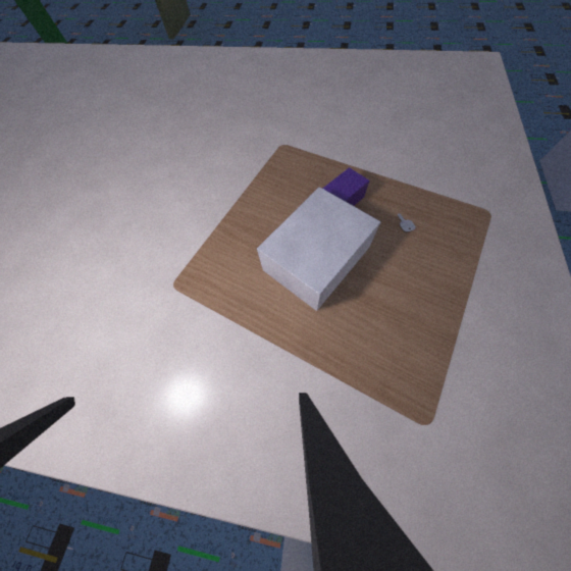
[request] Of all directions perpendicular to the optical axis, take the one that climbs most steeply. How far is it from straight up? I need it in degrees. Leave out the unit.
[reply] 66
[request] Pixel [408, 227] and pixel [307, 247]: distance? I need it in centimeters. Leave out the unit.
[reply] 20.9
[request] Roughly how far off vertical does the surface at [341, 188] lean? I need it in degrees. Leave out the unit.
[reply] 90
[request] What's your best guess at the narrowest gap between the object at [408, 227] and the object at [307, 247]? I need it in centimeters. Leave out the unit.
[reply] 7.1
